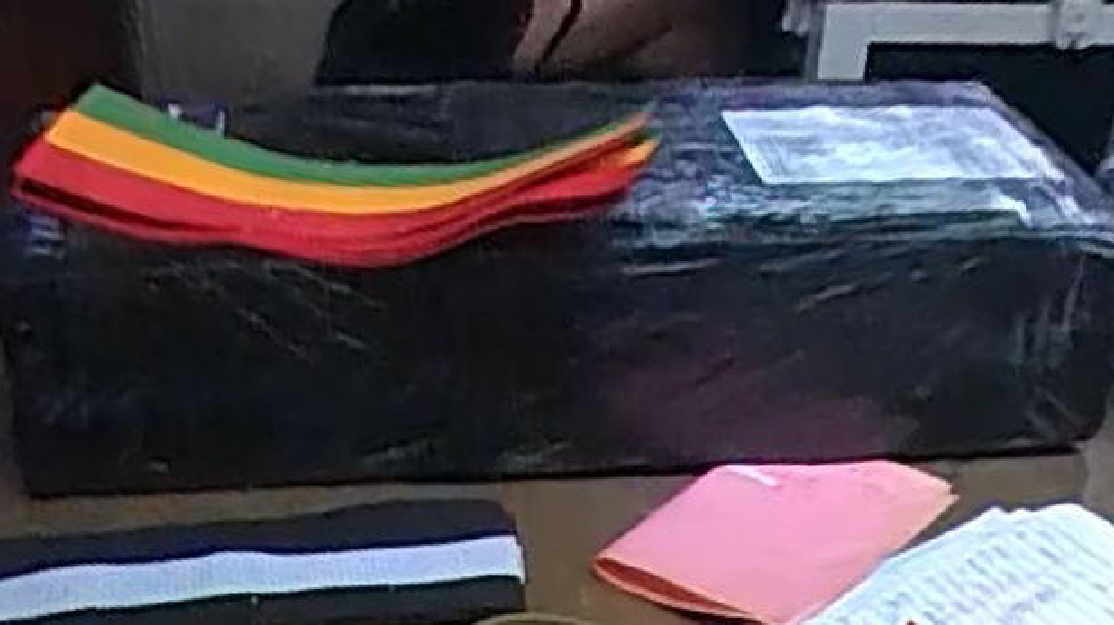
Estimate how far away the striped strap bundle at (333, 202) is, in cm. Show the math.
Opposite edges: (13, 162), (624, 194)
Real span ≈ 26.3 cm
Span in pixels = √((624 - 13)² + (194 - 162)²) = 612 px
Focal length ≈ 1430 px
Distance from the camera = focal length × real span / span in pixels = 1430 × 26.3 / 612 = 61.5 cm
